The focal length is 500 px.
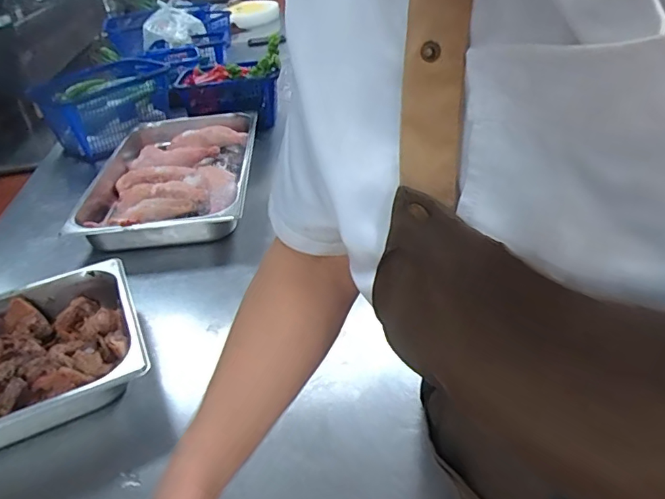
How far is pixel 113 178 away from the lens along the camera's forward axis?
1007 mm

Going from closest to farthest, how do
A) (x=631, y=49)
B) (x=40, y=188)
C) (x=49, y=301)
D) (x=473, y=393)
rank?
(x=631, y=49), (x=473, y=393), (x=49, y=301), (x=40, y=188)

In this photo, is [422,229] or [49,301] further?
[49,301]

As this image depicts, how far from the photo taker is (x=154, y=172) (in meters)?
1.04

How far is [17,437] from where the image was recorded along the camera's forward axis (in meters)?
0.55

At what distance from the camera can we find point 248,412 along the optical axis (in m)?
0.34

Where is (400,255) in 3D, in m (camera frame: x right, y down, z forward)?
(0.037, 0.003, 0.278)

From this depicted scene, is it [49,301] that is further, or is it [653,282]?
[49,301]

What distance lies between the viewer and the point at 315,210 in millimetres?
348

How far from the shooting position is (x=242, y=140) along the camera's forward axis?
1201 mm

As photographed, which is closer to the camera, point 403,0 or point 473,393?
point 403,0

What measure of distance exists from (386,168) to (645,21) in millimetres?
134

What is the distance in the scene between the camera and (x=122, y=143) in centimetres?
111.2

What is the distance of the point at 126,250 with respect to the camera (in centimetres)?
86.8

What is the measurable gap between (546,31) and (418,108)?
6.7 centimetres

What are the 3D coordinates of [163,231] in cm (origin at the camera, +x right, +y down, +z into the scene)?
(-29.3, -3.1, 84.4)

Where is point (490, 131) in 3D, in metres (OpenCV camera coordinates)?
(0.069, -0.052, 0.227)

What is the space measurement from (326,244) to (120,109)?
993 mm

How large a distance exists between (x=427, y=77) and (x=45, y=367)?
58.3 centimetres

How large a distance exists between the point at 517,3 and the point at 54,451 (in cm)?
62.6

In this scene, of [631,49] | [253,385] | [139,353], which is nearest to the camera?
[631,49]

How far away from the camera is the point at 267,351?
1.182 ft

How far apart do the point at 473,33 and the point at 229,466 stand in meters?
0.29
